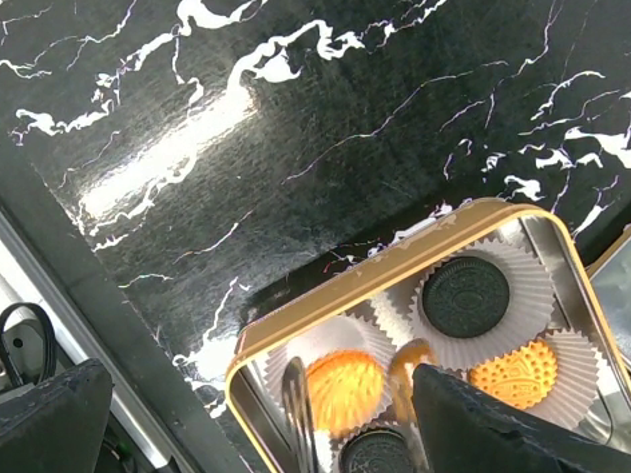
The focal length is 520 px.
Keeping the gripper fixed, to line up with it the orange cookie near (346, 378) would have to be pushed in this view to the left.
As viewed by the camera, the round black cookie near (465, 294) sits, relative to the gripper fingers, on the right.
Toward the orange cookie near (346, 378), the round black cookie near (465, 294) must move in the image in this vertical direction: down.
